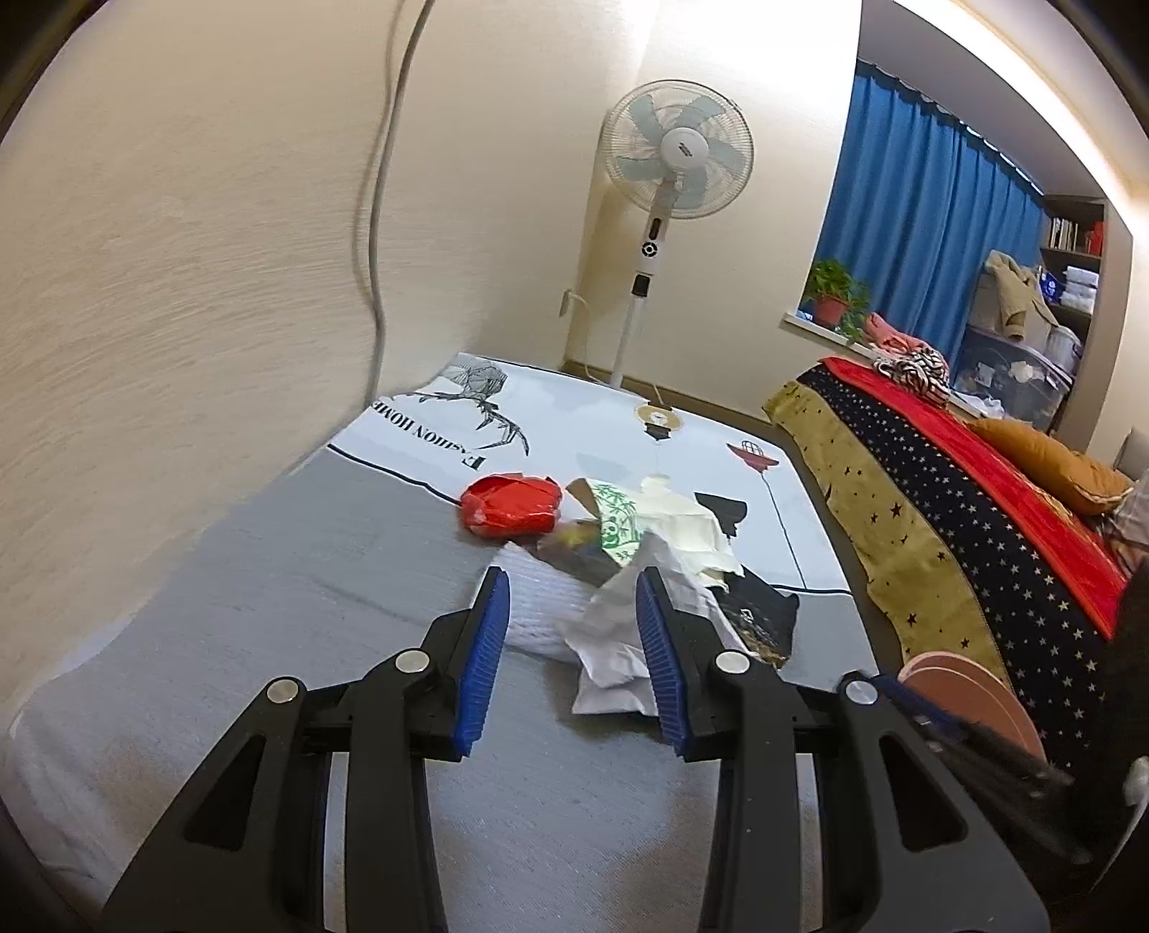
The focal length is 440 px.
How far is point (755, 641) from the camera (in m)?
0.226
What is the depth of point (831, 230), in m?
1.707
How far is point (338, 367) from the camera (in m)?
0.326
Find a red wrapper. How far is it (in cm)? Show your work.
Position in the image: (504, 503)
Endpoints: (460, 505), (559, 505)
Size in pixels = 559 - 460 = 99 px
True size ≈ 7.1 cm
Depth = focal length × true size / size in pixels = 440 × 7.1 / 99 = 31.6 cm
